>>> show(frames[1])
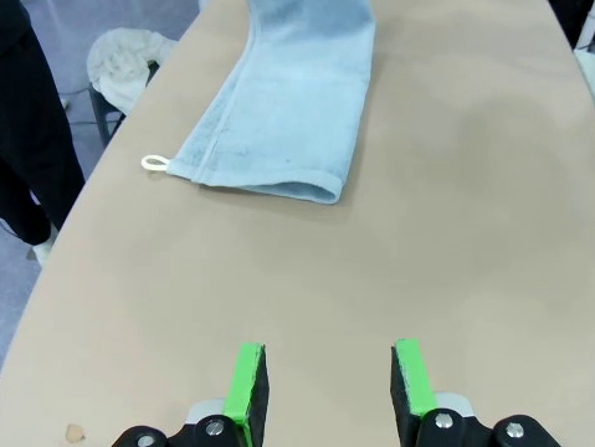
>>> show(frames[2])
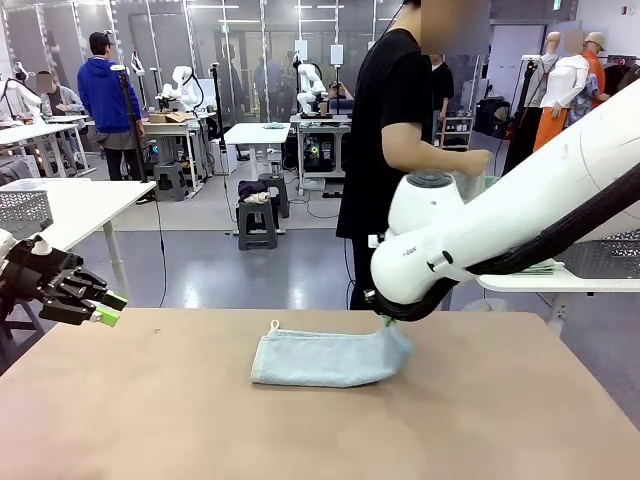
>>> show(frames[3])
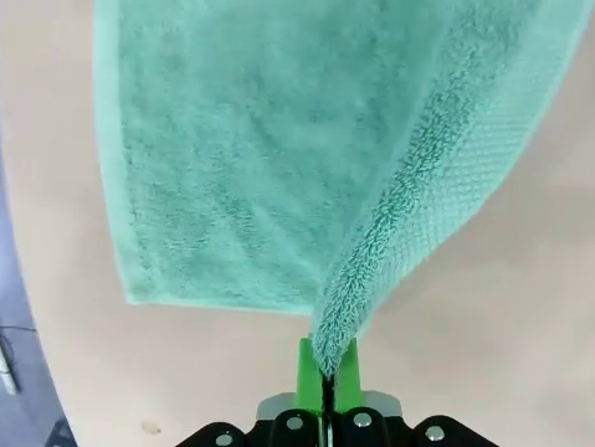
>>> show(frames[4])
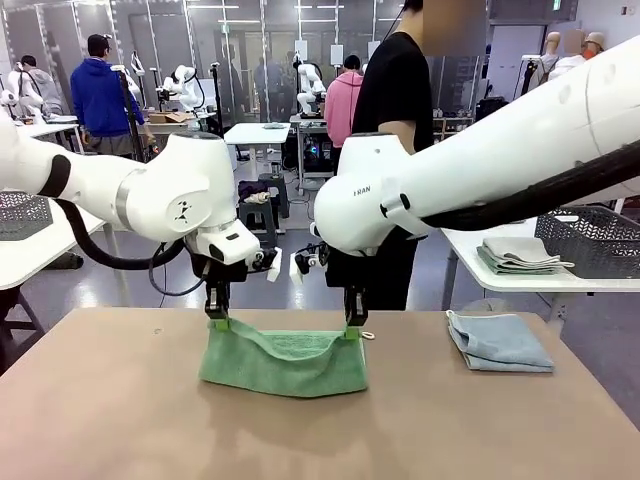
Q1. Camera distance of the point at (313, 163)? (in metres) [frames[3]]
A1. Depth: 0.261 metres.

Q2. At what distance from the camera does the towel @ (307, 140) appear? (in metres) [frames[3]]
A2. Roughly 0.256 metres.

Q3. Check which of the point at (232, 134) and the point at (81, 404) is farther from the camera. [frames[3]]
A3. The point at (81, 404) is more distant.

